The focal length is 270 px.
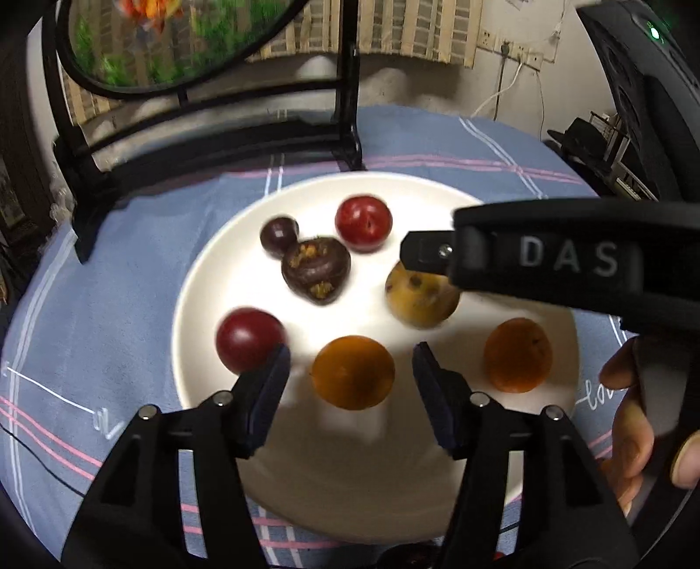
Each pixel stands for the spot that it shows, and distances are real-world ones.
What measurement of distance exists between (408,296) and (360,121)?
32.6cm

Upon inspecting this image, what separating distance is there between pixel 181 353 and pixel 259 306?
61 millimetres

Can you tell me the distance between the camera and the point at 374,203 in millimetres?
180

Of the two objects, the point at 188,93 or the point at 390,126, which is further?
the point at 390,126

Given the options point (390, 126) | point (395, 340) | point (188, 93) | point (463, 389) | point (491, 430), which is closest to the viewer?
point (491, 430)

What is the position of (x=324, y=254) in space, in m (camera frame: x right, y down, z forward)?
(-0.015, -0.014, 0.164)

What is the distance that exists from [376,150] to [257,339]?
10.53 inches

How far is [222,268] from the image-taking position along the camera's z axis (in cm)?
16.6

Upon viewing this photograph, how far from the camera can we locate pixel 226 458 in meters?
0.049

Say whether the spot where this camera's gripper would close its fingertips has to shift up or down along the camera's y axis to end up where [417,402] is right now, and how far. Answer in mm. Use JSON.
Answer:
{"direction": "down", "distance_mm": 34}

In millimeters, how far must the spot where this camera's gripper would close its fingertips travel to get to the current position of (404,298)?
42

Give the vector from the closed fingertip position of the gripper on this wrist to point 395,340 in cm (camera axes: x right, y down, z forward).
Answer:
(2.8, 0.3, 2.7)

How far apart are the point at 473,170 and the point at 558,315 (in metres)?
0.204

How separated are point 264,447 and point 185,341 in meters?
0.069

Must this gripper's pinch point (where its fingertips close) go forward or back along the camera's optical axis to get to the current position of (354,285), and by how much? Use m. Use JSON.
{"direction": "forward", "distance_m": 0.050}

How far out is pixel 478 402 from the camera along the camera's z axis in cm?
6.9

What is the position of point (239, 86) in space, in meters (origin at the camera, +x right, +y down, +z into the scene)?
(-0.359, -0.620, 0.656)

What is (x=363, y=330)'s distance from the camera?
0.161m

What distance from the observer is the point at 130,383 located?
0.123m

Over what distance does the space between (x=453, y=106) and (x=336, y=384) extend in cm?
103.6

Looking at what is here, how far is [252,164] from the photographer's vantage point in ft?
0.945

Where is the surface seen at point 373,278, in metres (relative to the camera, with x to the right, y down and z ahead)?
(0.017, 0.001, 0.185)

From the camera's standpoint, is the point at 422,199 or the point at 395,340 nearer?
the point at 395,340

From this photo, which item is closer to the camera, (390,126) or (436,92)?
(390,126)

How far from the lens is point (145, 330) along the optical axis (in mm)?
150

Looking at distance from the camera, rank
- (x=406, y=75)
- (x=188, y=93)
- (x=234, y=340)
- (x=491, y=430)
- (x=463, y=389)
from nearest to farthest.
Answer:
(x=491, y=430) < (x=463, y=389) < (x=234, y=340) < (x=188, y=93) < (x=406, y=75)

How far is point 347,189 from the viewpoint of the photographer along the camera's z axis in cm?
21.5
